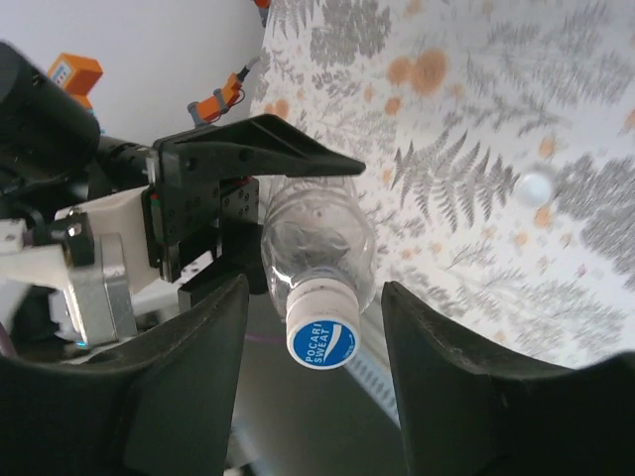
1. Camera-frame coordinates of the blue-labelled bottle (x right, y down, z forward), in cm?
(0.0, 0.0, 18.6)
